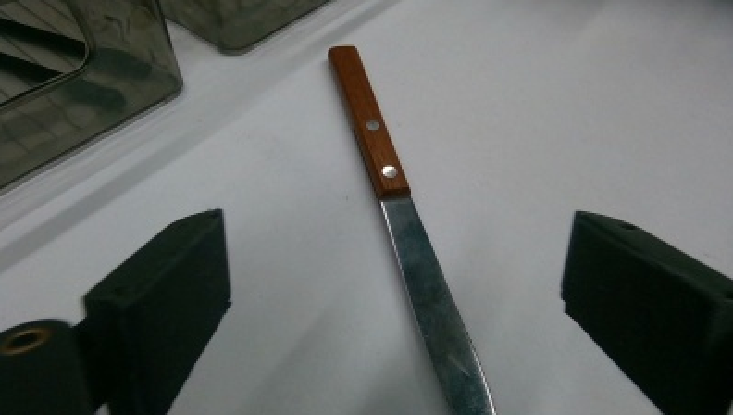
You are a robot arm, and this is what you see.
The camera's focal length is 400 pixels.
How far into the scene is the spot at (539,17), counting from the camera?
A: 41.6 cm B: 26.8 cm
B

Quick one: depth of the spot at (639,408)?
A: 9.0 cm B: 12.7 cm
B

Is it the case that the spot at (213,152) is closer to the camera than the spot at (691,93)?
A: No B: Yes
B

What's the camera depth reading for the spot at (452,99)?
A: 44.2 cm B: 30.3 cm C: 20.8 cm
C

